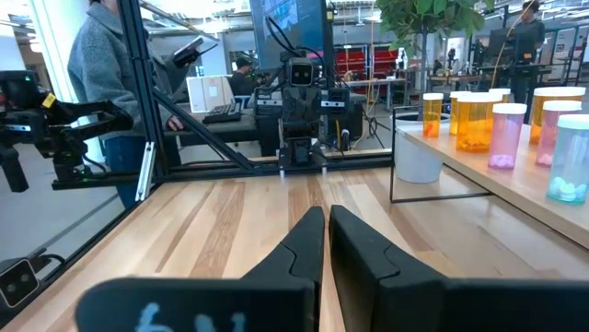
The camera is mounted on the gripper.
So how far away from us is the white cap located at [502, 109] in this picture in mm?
308 mm.

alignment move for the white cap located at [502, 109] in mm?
200 mm to the right / 4 mm up.

